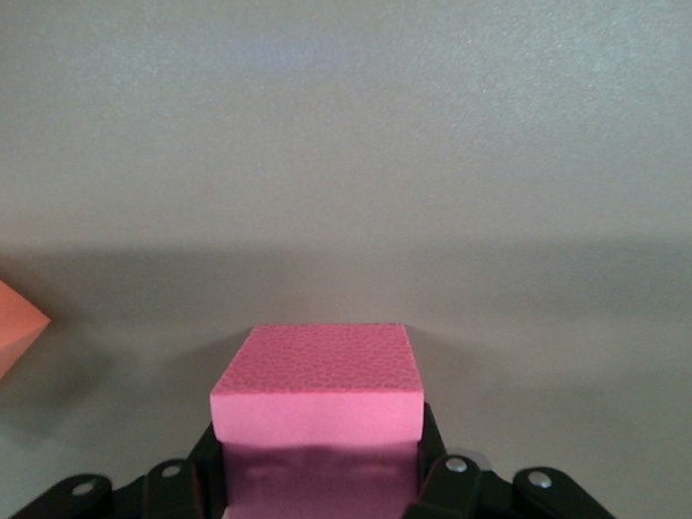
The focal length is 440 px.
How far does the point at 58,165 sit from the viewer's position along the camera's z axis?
0.552 ft

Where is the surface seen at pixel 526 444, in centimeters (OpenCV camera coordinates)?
(7.9, 8.0, 18.9)

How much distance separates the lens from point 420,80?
0.160 metres

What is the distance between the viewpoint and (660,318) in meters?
0.176

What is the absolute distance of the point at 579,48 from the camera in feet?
0.515

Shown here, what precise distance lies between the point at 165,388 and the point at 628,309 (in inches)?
7.67

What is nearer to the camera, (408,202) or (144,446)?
(408,202)

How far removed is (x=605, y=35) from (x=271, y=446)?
0.179 metres

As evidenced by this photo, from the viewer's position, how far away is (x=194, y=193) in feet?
0.557

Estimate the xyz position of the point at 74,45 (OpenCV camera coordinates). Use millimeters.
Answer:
(-97, -77, 159)

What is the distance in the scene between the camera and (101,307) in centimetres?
18.0

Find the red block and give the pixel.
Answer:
[319, 407]

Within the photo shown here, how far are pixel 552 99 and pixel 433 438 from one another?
0.127 m

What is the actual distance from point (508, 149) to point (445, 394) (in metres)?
0.102

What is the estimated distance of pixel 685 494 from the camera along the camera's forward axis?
0.630 feet

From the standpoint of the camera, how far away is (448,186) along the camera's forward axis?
0.168 meters

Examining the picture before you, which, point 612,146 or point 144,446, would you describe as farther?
point 144,446
